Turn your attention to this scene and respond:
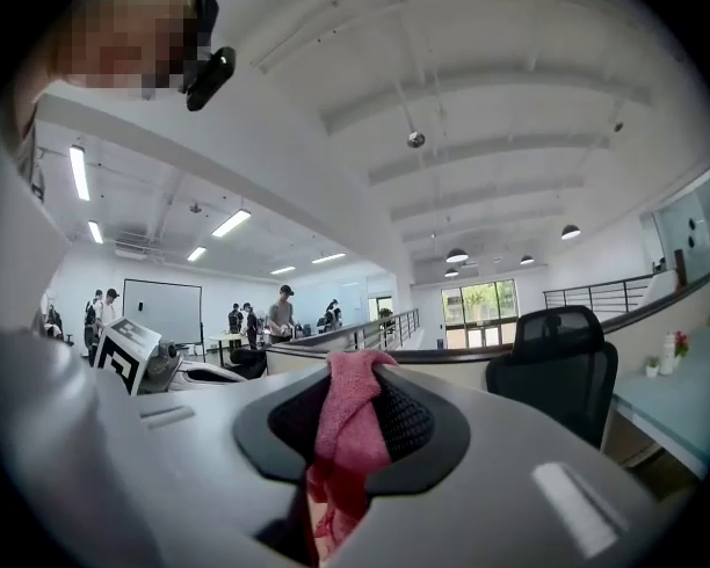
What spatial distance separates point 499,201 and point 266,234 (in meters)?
6.483

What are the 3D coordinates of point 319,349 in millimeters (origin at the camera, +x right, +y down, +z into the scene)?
(-218, 403, 1030)

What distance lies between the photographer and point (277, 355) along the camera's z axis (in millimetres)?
1076

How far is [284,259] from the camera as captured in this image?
6476 millimetres

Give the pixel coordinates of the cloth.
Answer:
[348, 420]

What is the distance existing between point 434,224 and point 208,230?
6.398m

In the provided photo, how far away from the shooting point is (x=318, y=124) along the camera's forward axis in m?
1.824

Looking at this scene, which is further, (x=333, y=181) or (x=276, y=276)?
(x=276, y=276)

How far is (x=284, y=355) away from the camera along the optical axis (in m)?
1.043

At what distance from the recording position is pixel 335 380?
0.286 feet

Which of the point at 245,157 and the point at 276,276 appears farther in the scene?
the point at 276,276

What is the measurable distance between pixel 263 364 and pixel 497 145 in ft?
15.108

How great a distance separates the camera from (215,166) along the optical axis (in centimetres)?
85.3

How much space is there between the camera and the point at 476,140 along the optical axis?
2.149m

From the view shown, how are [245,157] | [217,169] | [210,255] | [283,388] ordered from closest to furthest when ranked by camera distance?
[283,388] → [217,169] → [245,157] → [210,255]

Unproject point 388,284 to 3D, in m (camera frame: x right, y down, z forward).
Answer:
(1.051, 0.019, 5.503)

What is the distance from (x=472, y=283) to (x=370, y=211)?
4.953m

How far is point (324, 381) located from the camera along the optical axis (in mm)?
85
